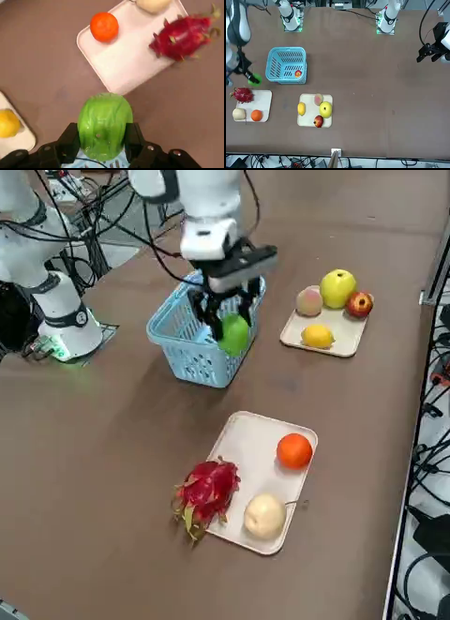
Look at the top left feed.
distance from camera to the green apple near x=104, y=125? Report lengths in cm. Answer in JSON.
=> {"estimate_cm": 11.8}
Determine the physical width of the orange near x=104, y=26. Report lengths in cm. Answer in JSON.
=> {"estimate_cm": 7.0}
